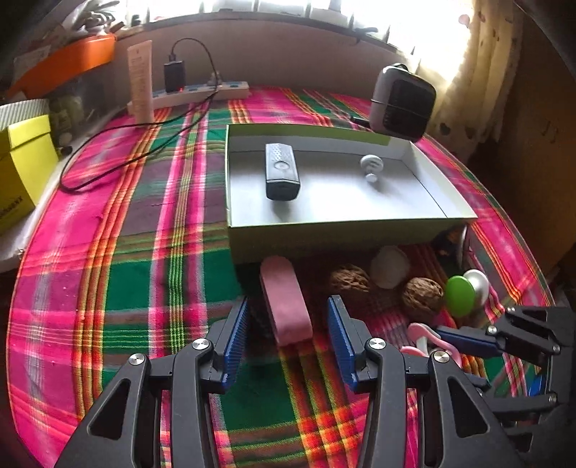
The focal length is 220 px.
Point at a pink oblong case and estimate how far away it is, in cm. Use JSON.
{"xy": [286, 298], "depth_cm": 10.7}
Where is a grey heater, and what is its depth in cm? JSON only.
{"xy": [401, 103], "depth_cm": 27.2}
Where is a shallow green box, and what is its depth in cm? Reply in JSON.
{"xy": [323, 237], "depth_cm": 13.5}
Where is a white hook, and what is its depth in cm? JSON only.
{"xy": [370, 166], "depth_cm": 21.6}
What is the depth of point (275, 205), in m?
0.177
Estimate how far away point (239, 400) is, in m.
0.093
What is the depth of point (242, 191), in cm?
18.1
